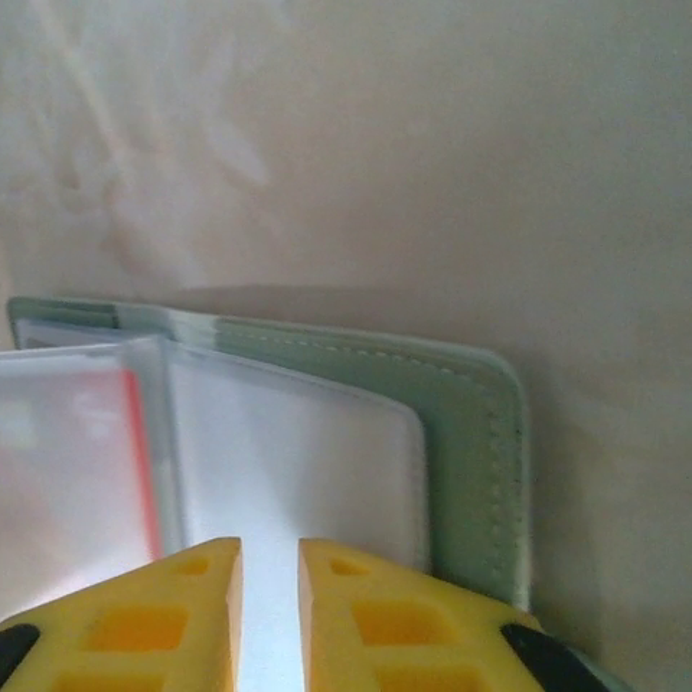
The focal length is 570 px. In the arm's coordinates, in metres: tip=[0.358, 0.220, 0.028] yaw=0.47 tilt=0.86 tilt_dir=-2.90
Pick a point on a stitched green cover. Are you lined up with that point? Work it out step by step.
Stitched green cover: pixel (472, 433)
Where the gripper would land if lowered vertically: (309, 544)
Offset right in the image ≈ 0.027 m
Offset up in the image ≈ 0.029 m
Image right, in the arm's axes = (cos(yaw), sin(yaw)) = (cos(0.47), sin(0.47)) = (0.892, 0.453)
Image up, in the arm's axes = (-sin(yaw), cos(yaw)) = (-0.453, 0.892)
Move = offset right × image right + offset up × image up = 0.027 × (0.892, 0.453) + 0.029 × (-0.453, 0.892) = (0.011, 0.038) m
New position = tip + move = (0.358, 0.220) + (0.011, 0.038) = (0.369, 0.258) m
Length of the move = √(0.011² + 0.038²) = 0.040 m
Lined up (within 0.02 m)? 0.040 ≥ 0.02, so no
